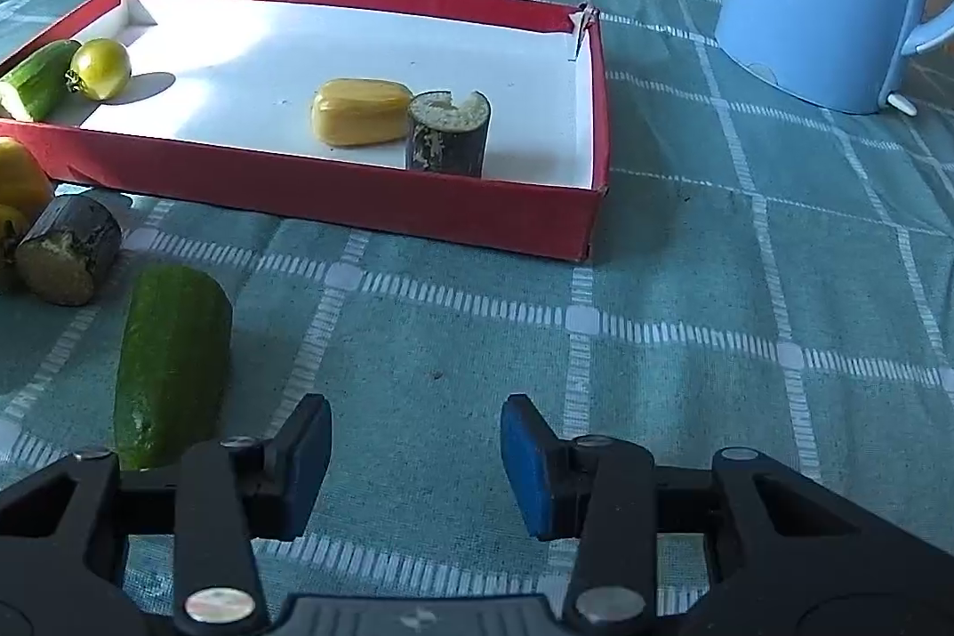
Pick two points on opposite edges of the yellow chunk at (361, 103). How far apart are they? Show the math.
Physical size ≈ 3.1 cm
Edge pixels: (361, 79), (361, 145)
Apparent size = 145 - 79 = 66 px
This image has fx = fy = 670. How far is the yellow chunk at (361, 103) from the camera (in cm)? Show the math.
Depth = focal length × physical size / apparent size = 670 × 3.1 / 66 = 31.5 cm
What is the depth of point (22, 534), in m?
0.067
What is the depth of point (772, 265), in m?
0.269
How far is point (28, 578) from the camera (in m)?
0.054
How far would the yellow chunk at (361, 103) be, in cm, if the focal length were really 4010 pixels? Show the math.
Depth = focal length × physical size / apparent size = 4010 × 3.1 / 66 = 188.3 cm
